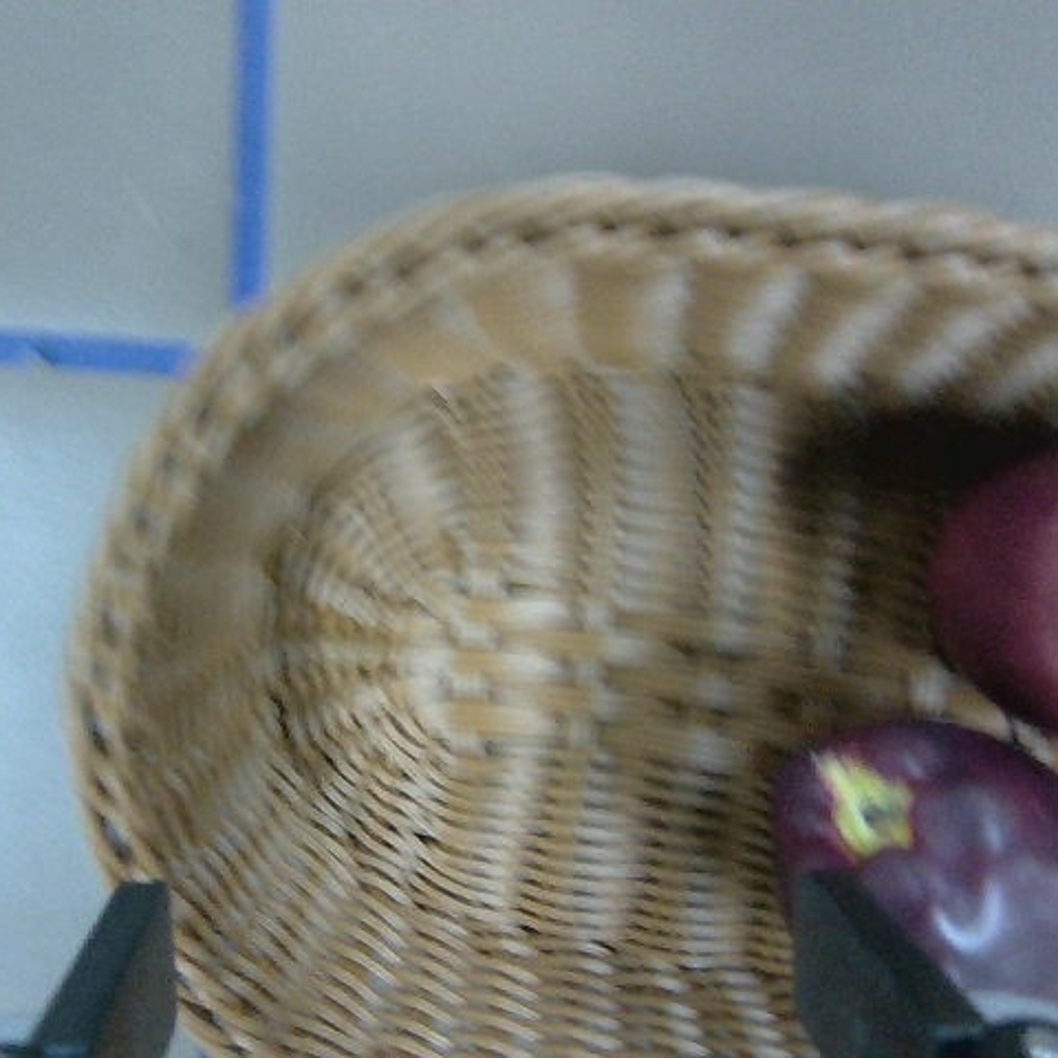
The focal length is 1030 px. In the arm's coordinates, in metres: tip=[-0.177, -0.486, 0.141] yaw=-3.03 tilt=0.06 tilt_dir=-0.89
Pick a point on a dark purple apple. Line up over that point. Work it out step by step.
Dark purple apple: at (1017, 567)
Spot straight below the gripper: (458, 702)
Error right in the picture ≈ 0.129 m
Error up in the picture ≈ 0.040 m
Picture right, in the arm's axes = (cos(yaw), sin(yaw)) = (cos(-3.03), sin(-3.03)) = (-0.994, -0.111)
Picture up, in the arm's axes = (-sin(yaw), cos(yaw)) = (0.111, -0.994)
Move = error right × picture right + error up × picture up = 0.129 × (-0.994, -0.111) + 0.040 × (0.111, -0.994) = (-0.124, -0.054) m
Goal = tip + move = (-0.177, -0.486) + (-0.124, -0.054) = (-0.301, -0.540) m
Distance to move = √((-0.124)² + (-0.054)²) = 0.135 m
Lined up to begin with (within 0.02 m)? 0.135 ≥ 0.02, so no
